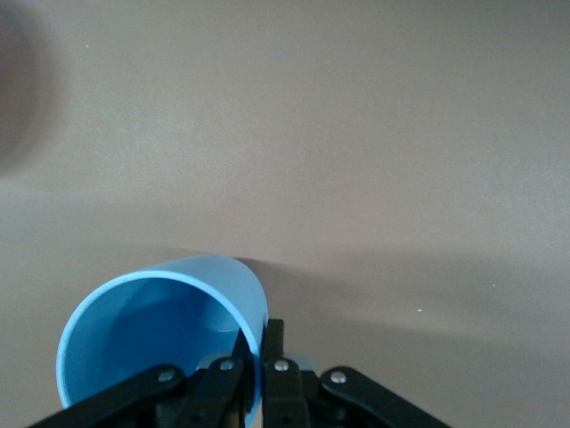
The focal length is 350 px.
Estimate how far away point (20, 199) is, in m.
0.246
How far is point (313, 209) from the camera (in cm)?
22.8
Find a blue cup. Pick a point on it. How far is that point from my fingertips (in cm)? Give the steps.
Where the fingertips would meet: pixel (264, 341), depth: about 16.4 cm
Blue cup: pixel (176, 312), depth: about 20.6 cm
Forward = object depth - fingertip depth = 20.6 - 16.4 = 4.2 cm
Right of the fingertips: about -5.5 cm
Down from the fingertips: about -0.2 cm
Straight-line distance = sqrt(forward^2 + right^2 + down^2) = sqrt(4.2^2 + (-5.5)^2 + (-0.2)^2) = 6.9 cm
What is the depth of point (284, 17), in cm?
22.4
